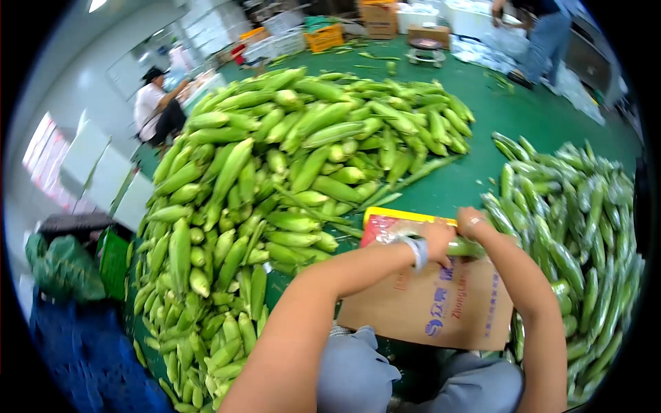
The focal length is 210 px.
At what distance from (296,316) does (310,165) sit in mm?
535

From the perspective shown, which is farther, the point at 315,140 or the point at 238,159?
the point at 315,140

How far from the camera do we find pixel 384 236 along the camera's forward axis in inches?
20.57

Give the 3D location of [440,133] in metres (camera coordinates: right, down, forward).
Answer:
(0.471, -0.308, 0.760)

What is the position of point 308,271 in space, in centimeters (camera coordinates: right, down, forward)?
(-2.8, 9.6, 30.2)

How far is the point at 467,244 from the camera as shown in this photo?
393mm

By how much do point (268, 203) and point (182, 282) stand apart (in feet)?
1.311

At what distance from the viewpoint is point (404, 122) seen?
0.730 meters

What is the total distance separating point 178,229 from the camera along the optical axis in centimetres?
54.5

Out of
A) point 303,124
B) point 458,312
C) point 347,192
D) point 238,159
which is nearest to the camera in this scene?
point 458,312

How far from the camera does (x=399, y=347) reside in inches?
19.80

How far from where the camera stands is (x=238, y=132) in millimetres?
598

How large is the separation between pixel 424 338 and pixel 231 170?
2.240 feet

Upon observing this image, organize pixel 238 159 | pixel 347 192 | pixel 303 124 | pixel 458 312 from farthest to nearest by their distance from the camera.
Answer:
pixel 347 192 → pixel 303 124 → pixel 238 159 → pixel 458 312

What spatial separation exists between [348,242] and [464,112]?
0.890 metres

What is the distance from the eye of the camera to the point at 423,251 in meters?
0.352

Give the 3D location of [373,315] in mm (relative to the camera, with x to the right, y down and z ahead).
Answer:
(102, 245, 424)

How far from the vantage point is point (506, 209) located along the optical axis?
546 millimetres

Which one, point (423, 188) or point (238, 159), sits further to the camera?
point (423, 188)

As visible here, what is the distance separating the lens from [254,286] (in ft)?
2.258

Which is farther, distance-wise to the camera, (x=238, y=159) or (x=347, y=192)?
(x=347, y=192)

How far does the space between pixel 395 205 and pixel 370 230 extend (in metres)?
0.286

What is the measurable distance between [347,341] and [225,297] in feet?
1.909
